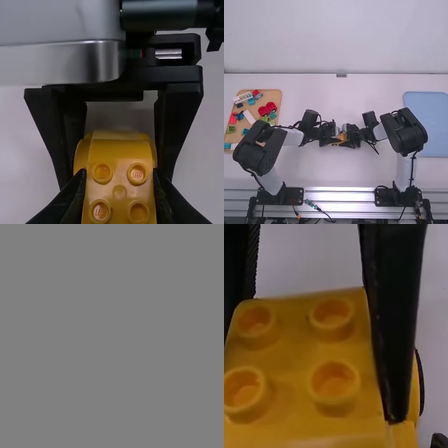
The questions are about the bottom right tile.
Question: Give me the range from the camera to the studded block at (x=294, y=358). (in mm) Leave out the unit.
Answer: 62

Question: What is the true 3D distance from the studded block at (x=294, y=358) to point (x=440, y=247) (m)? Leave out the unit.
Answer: 0.146

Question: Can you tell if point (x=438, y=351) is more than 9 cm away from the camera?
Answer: yes

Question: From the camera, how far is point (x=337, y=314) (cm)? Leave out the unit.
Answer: 6.8

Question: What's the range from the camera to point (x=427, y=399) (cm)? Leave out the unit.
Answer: 11.4

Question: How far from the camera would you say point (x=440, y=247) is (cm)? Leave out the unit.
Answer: 17.6

